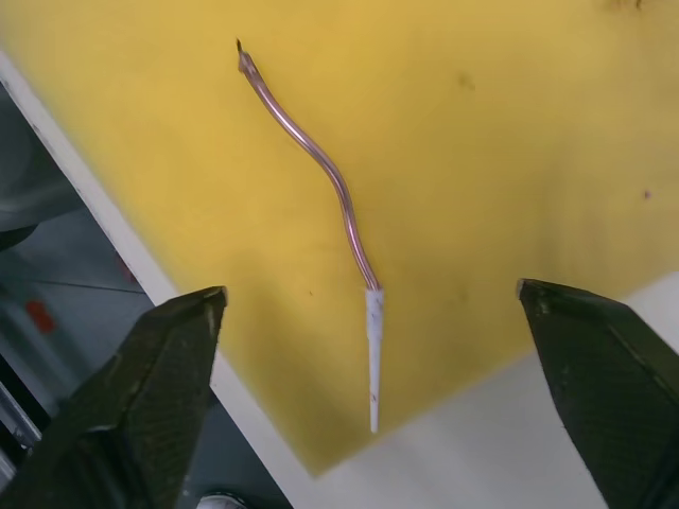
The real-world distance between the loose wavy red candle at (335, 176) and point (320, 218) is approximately 1.2 cm.
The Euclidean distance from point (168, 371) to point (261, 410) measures 6.4 cm.
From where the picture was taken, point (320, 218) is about 11.3 cm away.
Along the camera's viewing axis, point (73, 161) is 11.5 cm out.
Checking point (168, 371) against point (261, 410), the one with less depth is point (168, 371).
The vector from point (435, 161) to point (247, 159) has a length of 5.0 cm.
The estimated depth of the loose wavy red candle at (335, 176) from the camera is 11.1 cm.
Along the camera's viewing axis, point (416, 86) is 10.6 cm out.
